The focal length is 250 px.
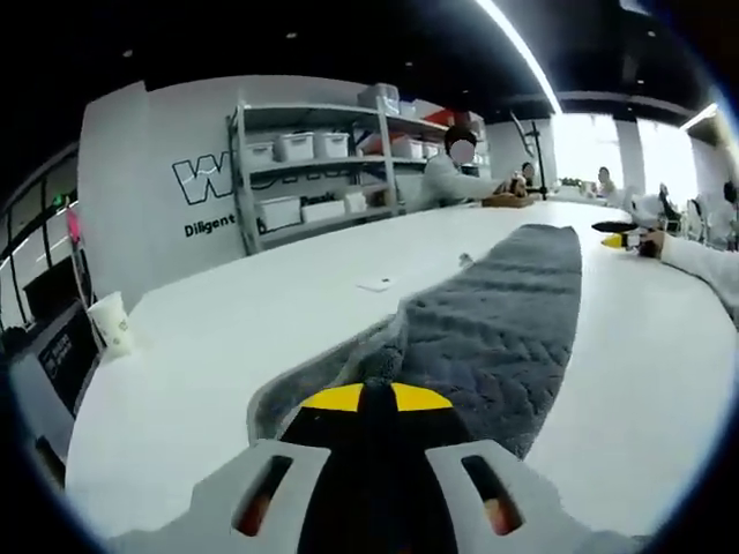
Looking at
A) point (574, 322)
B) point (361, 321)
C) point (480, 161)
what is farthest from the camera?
point (480, 161)

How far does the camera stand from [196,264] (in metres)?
1.896

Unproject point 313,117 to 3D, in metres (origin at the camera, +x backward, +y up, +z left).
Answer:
(-2.067, 1.640, 0.622)

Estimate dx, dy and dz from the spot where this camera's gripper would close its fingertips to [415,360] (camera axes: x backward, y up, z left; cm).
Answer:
(-4.3, -1.0, -3.2)

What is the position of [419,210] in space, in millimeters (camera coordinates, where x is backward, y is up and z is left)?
(-1653, 466, -319)

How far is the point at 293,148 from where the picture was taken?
68.81 inches

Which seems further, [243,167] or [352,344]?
[243,167]

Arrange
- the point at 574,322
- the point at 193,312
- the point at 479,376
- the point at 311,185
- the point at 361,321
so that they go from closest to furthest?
the point at 479,376, the point at 574,322, the point at 361,321, the point at 193,312, the point at 311,185

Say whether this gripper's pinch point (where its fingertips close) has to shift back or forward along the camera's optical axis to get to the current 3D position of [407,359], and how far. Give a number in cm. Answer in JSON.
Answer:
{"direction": "forward", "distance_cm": 4.5}

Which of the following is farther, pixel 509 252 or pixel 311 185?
pixel 311 185

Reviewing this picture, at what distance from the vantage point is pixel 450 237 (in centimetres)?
59.4

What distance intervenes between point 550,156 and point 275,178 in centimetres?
584.8

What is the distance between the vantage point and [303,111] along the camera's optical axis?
1.813 meters

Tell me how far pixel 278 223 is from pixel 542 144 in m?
6.003

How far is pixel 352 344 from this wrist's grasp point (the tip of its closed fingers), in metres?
0.073

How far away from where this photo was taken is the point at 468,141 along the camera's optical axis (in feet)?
4.430

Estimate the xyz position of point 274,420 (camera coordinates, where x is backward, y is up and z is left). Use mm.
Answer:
(-132, -95, 66)

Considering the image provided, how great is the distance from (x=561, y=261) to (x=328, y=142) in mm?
2148

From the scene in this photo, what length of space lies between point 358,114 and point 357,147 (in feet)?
2.123

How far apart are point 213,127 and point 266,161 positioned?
84.5 cm

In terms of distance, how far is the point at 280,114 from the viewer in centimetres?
175.6

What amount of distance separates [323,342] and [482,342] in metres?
0.143

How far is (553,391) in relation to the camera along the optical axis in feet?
0.352

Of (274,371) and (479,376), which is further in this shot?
(274,371)

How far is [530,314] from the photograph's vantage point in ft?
0.634

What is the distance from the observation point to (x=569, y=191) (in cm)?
250.7

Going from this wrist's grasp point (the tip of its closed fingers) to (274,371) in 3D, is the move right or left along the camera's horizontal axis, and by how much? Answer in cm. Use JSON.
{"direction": "left", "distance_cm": 8.3}
